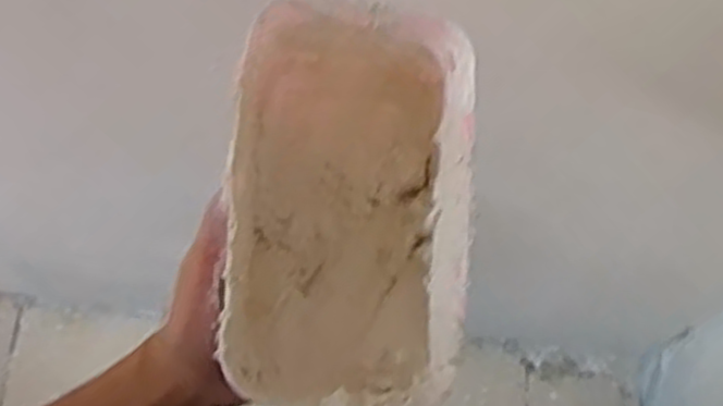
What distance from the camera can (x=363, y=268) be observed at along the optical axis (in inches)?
17.41

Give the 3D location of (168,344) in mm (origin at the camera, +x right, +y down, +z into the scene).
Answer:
(-99, 73, 438)

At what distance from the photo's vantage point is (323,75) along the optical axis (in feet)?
1.48

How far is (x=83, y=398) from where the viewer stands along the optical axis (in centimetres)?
45.1

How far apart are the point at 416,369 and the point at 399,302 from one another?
0.127 feet

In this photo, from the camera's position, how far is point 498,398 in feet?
4.74

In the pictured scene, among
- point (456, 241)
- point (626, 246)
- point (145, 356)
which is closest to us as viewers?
point (456, 241)

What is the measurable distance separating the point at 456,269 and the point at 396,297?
0.05 meters

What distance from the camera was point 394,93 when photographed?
0.46 m

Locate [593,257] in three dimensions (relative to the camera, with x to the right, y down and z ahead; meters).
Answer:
(0.386, 0.090, 1.413)

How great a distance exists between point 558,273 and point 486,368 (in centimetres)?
20.2

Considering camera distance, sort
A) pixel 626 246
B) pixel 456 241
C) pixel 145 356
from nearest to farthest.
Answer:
pixel 456 241
pixel 145 356
pixel 626 246

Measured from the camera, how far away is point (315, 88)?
450 millimetres

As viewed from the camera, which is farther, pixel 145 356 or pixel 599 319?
pixel 599 319

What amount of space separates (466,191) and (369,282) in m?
0.08

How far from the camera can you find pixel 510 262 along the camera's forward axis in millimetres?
1408

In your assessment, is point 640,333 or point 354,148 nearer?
point 354,148

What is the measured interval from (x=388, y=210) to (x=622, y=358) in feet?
3.60

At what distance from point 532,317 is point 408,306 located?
3.467 ft

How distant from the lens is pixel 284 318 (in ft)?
1.39

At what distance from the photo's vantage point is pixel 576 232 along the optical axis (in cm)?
140.0

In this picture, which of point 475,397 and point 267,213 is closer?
point 267,213

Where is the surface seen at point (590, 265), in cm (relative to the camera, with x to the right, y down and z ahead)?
(38.2, 10.4, 141.8)
